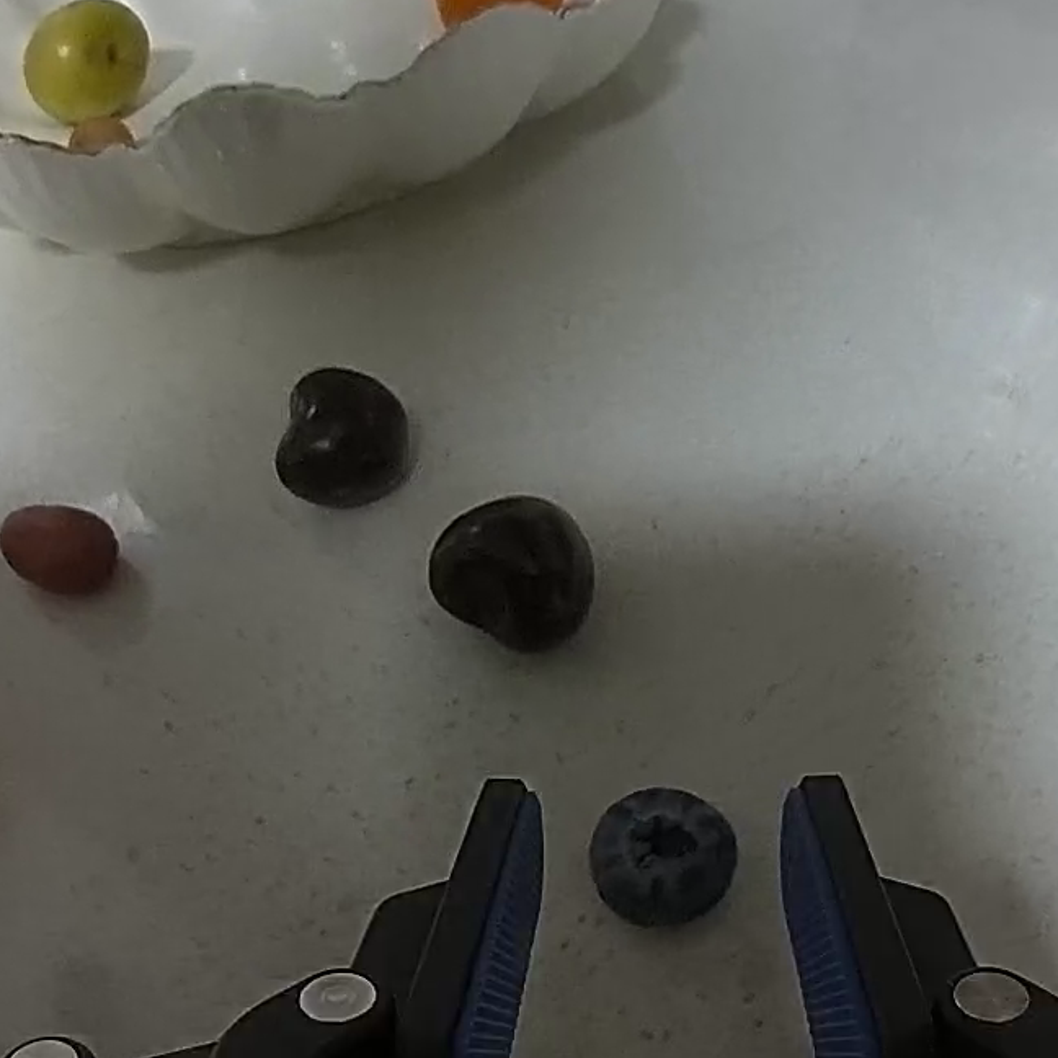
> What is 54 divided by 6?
54 divided by 6 is 9.
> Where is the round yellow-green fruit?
It is in the white dish with the wavy rim.
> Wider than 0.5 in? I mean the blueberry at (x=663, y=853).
yes
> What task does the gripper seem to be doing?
It seems to be picking up small pieces of fruit, perhaps to put them in the white dish.
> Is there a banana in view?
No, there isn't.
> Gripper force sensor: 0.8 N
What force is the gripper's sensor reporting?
The gripper's force sensor reports 0.8 N.
